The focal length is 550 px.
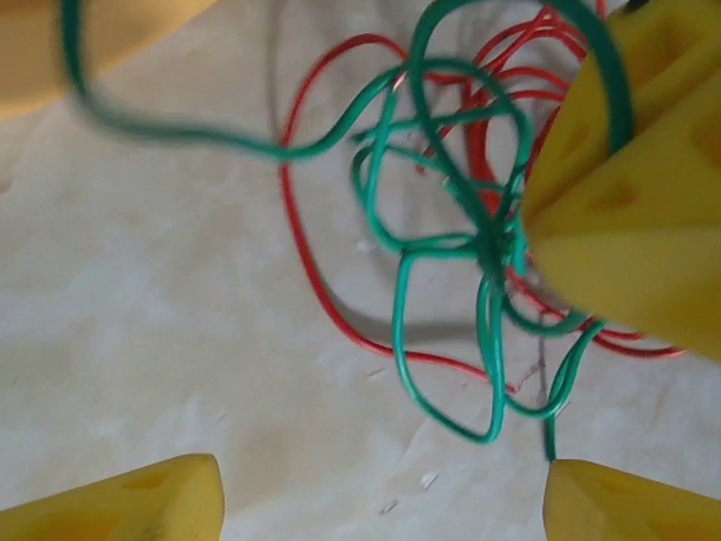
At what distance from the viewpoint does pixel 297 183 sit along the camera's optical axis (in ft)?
0.60

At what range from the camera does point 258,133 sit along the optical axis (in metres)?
0.18

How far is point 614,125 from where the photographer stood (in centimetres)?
6.7

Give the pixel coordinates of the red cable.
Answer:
(298,230)

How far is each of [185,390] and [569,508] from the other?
0.351ft

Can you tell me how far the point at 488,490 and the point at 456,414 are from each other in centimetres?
2.9

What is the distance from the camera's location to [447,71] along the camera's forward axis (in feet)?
0.72

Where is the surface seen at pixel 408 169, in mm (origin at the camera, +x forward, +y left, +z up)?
(203, -18, 37)

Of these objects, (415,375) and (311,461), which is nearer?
(311,461)

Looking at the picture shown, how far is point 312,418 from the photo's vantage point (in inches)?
6.53

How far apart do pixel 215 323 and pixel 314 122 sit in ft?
0.25

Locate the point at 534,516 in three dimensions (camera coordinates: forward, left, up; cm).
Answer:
(19.4, -6.4, -9.0)

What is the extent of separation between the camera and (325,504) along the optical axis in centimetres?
16.1

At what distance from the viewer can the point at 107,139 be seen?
15.8cm

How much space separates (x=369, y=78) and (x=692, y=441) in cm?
21.5

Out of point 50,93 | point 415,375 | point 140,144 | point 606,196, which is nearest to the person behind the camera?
point 606,196

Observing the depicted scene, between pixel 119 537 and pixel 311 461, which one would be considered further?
pixel 311 461

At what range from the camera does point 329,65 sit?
0.650 feet
